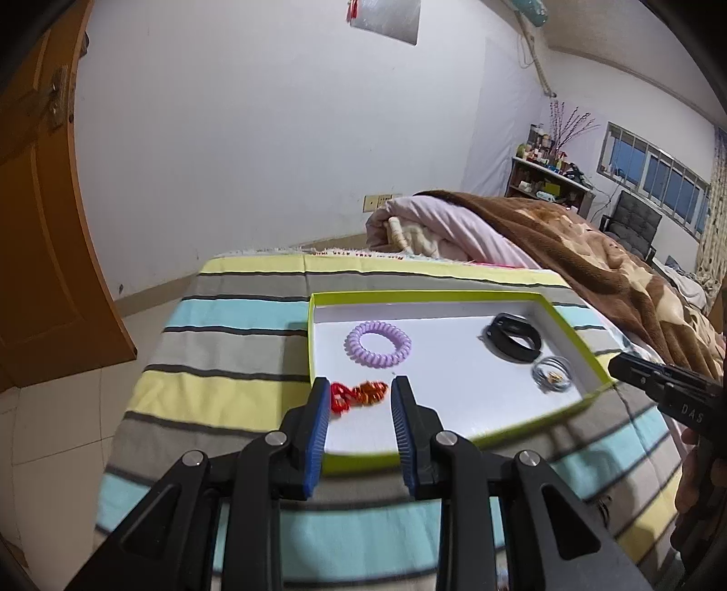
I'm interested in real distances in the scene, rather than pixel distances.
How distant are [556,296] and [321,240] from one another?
118.2cm

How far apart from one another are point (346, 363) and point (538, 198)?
2.36 meters

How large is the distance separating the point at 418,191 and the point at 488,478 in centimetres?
169.2

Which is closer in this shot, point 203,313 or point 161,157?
point 203,313

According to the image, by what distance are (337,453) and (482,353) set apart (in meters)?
0.18

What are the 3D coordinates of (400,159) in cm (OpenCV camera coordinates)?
(22.2, -82.2, 133.1)

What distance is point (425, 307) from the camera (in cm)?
27.9

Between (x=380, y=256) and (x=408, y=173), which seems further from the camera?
(x=408, y=173)

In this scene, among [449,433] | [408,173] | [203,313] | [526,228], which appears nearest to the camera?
[449,433]

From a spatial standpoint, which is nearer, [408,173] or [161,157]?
[161,157]

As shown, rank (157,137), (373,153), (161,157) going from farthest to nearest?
(373,153)
(161,157)
(157,137)

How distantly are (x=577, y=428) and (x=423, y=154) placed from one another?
158.0 cm

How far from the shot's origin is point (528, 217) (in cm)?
66.2

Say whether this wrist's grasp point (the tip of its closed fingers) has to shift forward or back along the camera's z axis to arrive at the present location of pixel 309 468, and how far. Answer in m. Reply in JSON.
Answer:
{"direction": "back", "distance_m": 0.060}

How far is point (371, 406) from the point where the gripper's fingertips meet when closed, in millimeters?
78

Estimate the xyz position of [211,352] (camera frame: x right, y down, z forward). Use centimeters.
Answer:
(-13.0, 3.5, 22.0)

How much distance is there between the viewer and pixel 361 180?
1.29m

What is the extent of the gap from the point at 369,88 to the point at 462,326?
1261 mm

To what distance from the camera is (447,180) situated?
1.61 m

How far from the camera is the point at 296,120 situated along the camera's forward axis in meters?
0.93

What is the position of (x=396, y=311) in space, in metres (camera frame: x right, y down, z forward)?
(0.037, -0.001, 0.275)

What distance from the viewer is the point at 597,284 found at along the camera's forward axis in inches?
20.46

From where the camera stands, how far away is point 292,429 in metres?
0.08

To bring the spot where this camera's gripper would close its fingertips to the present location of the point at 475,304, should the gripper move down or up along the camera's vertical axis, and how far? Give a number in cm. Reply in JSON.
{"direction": "up", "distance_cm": 4.4}

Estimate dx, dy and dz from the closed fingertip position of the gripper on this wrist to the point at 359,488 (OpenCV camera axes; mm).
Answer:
(0, 75, 19)

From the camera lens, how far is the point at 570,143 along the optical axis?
163.2cm

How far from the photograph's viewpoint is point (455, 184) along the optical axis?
5.504 feet
